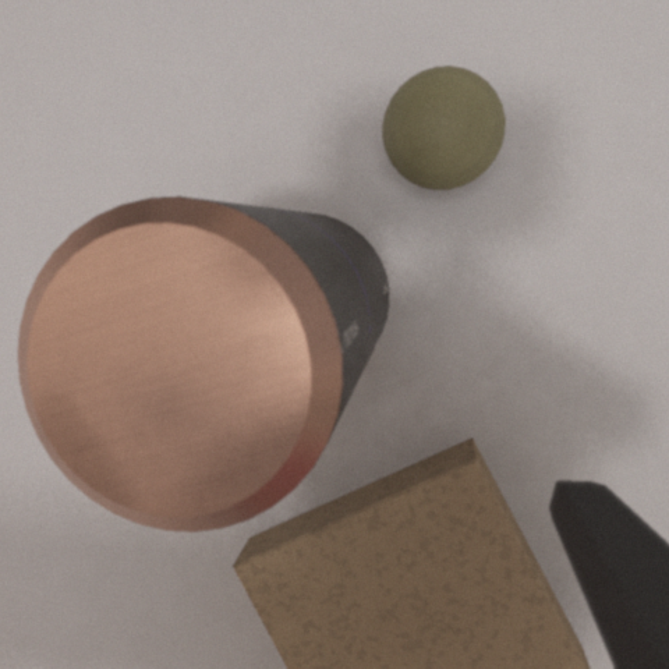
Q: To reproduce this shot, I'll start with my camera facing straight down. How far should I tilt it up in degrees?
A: 11
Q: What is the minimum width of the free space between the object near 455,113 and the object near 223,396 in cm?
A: 2.1
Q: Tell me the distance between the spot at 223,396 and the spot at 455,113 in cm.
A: 11.9
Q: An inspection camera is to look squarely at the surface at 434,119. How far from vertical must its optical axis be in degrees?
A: 8
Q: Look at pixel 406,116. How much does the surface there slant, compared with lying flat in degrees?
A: 37
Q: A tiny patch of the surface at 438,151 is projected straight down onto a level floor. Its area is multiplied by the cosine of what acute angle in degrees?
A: 27
